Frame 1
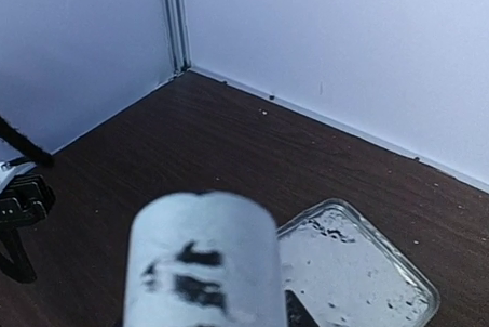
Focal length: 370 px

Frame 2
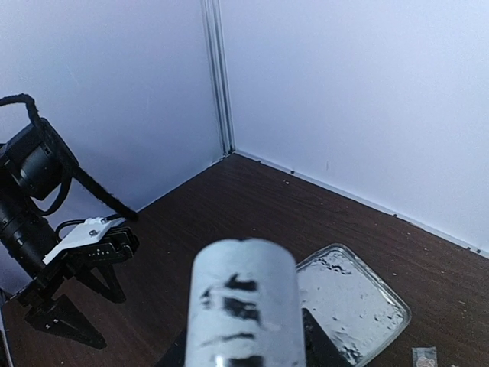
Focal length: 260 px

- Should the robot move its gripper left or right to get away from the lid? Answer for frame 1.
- left
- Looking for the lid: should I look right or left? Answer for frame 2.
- right
